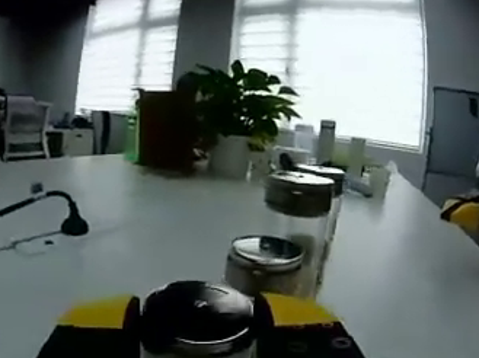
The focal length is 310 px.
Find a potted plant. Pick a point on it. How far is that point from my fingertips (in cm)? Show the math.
Where the fingertips would meet: at (194, 280), depth ≈ 12.4 cm
Potted plant: at (243, 101), depth ≈ 92.7 cm
Ahead = object depth - fingertip depth = 92.7 - 12.4 = 80.3 cm
Right of the fingertips ≈ 13.7 cm
Down from the fingertips ≈ -23.9 cm
Distance = √(ahead² + right² + down²) = √(80.3² + 13.7² + (-23.9)²) = 84.9 cm
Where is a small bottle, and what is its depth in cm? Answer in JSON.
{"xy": [328, 125], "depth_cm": 111.1}
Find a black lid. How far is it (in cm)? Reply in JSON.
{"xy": [188, 315], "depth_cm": 9.8}
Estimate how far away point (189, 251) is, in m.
0.37
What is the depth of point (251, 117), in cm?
94.1
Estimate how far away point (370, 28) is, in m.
2.07
